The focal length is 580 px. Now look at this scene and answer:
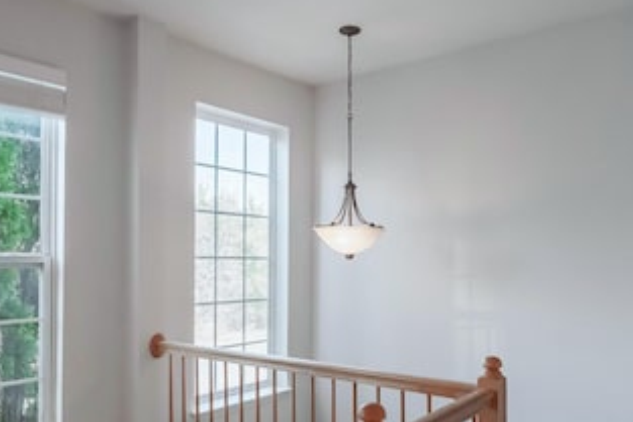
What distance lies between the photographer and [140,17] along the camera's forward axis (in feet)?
10.4

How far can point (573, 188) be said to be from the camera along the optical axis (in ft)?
9.93

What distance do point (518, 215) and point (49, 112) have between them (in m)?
2.48

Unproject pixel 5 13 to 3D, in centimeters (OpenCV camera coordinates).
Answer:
(-139, -88, 278)

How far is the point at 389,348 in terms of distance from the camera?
3.72 m

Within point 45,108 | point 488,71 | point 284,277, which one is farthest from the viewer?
point 284,277

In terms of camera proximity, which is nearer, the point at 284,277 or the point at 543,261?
the point at 543,261

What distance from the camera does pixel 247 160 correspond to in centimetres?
395

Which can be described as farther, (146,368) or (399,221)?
(399,221)

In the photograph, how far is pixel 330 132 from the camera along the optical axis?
420cm

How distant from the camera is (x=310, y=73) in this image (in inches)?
159

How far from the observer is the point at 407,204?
3.72 meters

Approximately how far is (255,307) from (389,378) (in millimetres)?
1893

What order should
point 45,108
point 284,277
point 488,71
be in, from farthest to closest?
point 284,277 → point 488,71 → point 45,108

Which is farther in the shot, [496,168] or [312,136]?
[312,136]

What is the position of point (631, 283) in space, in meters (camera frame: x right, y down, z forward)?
(1.59, 0.37, 2.80)

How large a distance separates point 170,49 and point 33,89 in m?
0.84

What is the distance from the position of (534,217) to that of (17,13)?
276 cm

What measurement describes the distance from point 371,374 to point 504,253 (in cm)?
140

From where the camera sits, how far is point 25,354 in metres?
2.79

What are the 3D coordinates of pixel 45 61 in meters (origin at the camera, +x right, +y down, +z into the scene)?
(-1.28, -0.70, 2.90)

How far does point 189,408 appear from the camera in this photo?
10.7 ft

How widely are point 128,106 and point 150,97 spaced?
127mm
